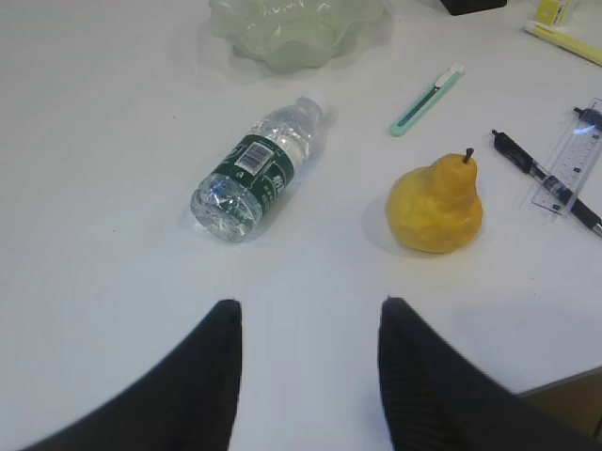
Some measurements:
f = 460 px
On which side should I place a label so it sits over the yellow pear, right or left?
Answer: Right
Suppose the yellow pear is slid to the left in the camera's view while the gripper stays still. Relative to the gripper, is the yellow pear moving toward it or away from it?
Answer: Toward it
With y measured upward from the image's bottom edge, is the y of the white cap at <314, 94> less than the y of the bottle at <230, 201>?
Answer: No
